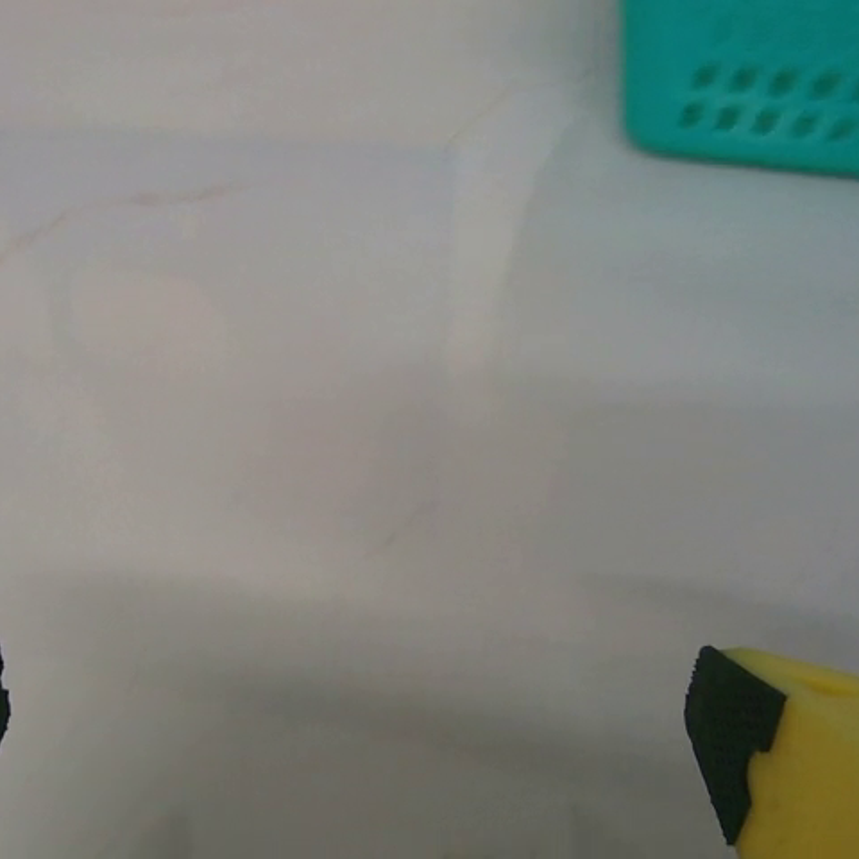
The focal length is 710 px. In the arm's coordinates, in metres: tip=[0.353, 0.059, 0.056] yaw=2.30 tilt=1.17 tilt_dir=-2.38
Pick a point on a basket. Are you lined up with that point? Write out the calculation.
Basket: at (770, 88)
Spot straight below the gripper: (359, 765)
Error right in the image: about 0.122 m
Error up in the image: about 0.173 m
Image right, in the arm's axes = (cos(yaw), sin(yaw)) = (cos(2.30), sin(2.30)) = (-0.666, 0.746)
Image up, in the arm's axes = (-sin(yaw), cos(yaw)) = (-0.746, -0.666)
Move = error right * image right + error up * image up = 0.122 * (-0.666, 0.746) + 0.173 * (-0.746, -0.666) = (-0.210, -0.024) m
New position = tip + move = (0.353, 0.059) + (-0.210, -0.024) = (0.143, 0.035) m
Length of the move = sqrt((-0.210)^2 + (-0.024)^2) = 0.211 m
Lined up (within 0.02 m)? 0.211 >= 0.02, so no
